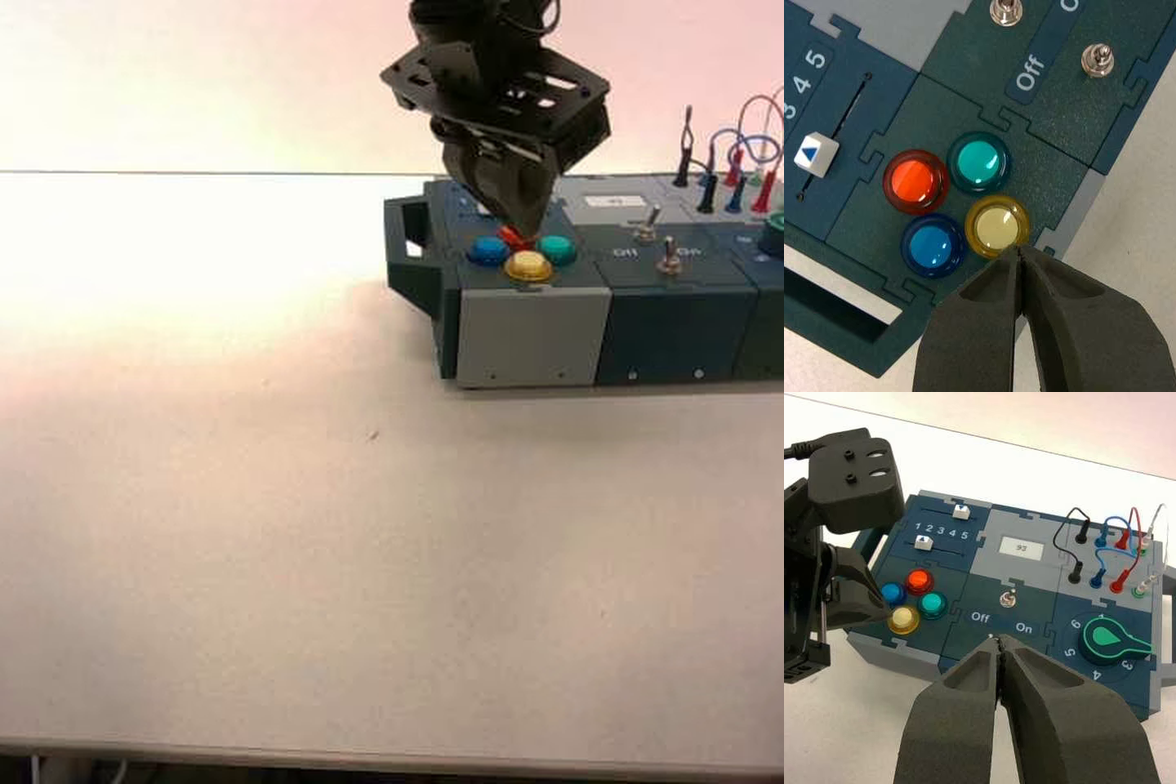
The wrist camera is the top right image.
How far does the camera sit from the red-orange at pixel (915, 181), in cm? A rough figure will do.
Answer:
17 cm
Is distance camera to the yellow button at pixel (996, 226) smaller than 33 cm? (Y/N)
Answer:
Y
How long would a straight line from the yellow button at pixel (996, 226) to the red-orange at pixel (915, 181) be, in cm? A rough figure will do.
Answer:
5 cm
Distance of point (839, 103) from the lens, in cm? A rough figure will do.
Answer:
19 cm
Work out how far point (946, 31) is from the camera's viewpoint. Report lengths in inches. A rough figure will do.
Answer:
7 in
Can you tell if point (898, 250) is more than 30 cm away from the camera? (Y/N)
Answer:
N
